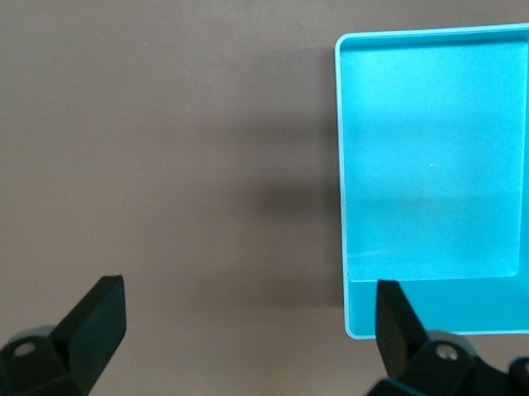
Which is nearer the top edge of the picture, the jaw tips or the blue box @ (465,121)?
the blue box @ (465,121)
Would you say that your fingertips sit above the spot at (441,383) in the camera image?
yes
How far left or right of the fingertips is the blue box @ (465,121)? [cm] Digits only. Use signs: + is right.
23.3
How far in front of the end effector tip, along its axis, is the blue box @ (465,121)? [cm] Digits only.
35.1
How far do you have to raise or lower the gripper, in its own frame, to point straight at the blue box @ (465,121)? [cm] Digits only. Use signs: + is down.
-3.5
